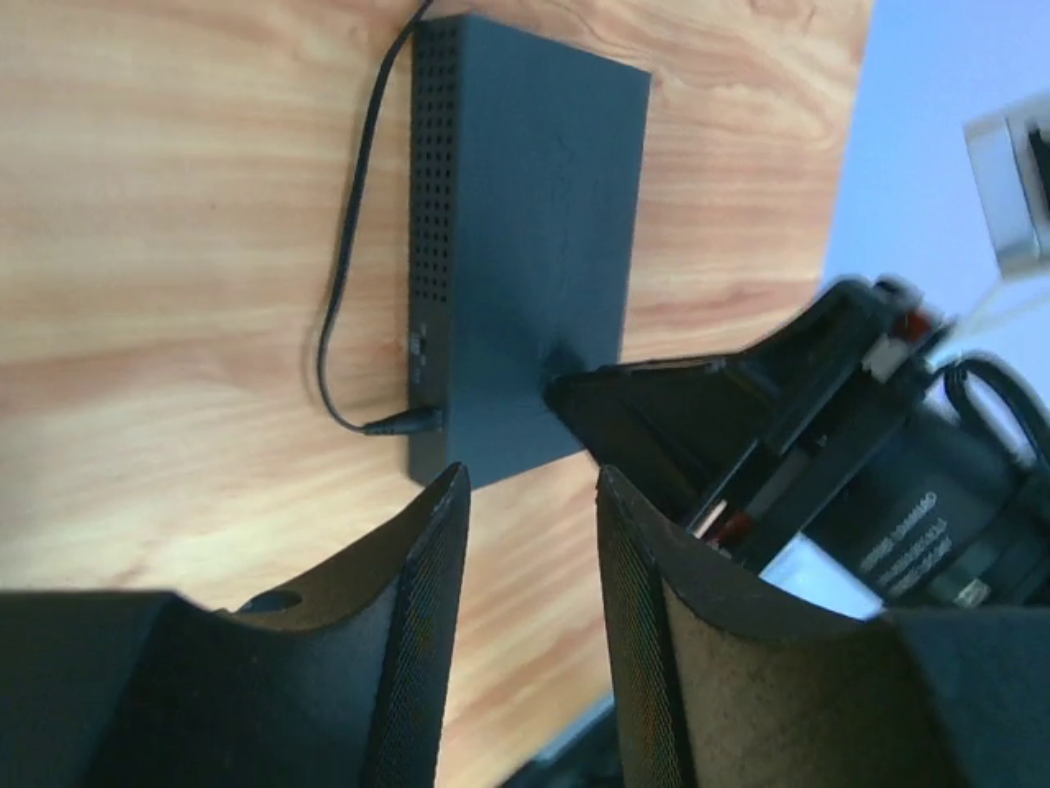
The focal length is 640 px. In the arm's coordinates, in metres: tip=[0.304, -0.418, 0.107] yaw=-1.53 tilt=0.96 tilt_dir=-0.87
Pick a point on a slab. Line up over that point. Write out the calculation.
Slab: pixel (525, 214)
Spot straight below the gripper: (320, 397)
Offset right in the image ≈ 0.071 m
Offset up in the image ≈ 0.055 m
Image right, in the arm's axes = (cos(yaw), sin(yaw)) = (cos(-1.53), sin(-1.53)) = (0.041, -0.999)
Image up, in the arm's axes = (-sin(yaw), cos(yaw)) = (0.999, 0.041)
Move = offset right × image right + offset up × image up = 0.071 × (0.041, -0.999) + 0.055 × (0.999, 0.041) = (0.058, -0.069) m
Target = tip + move = (0.304, -0.418) + (0.058, -0.069) = (0.362, -0.487) m
Distance to move = √(0.058² + (-0.069)²) = 0.090 m
Lined up to begin with (within 0.02 m)? 0.090 ≥ 0.02, so no
